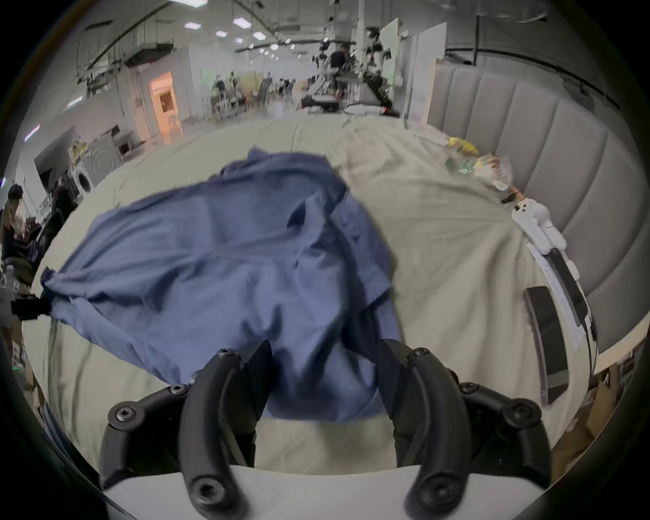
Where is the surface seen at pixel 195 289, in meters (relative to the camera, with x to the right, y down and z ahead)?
(-0.134, 0.030, 0.168)

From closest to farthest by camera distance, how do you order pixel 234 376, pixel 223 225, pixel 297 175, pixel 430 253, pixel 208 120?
pixel 234 376, pixel 430 253, pixel 223 225, pixel 297 175, pixel 208 120

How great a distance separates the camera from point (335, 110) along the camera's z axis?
9.505ft

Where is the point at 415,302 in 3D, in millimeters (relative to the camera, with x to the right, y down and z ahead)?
(83, 39, 163)

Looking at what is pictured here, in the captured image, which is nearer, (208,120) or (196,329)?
(196,329)

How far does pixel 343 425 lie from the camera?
10.6 centimetres

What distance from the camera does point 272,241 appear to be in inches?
7.87

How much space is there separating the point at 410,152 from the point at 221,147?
0.51 metres

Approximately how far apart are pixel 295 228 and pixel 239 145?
40.7 cm

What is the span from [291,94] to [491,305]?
260.70 inches

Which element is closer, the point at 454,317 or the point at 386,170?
the point at 454,317

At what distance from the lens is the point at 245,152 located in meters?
0.39

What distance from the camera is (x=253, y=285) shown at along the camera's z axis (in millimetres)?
162

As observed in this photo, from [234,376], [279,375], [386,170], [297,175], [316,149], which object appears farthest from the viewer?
[316,149]

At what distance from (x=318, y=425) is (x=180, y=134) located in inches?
228.86

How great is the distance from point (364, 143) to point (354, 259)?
378mm

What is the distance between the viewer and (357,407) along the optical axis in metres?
0.10

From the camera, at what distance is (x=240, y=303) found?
0.493ft

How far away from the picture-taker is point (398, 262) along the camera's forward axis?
7.50 inches

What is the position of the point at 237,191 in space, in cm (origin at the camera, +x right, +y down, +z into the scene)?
(-12.6, -9.9, 24.6)

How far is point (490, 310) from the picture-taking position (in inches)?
5.85

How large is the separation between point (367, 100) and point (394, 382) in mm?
4860

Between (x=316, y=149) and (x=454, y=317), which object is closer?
(x=454, y=317)
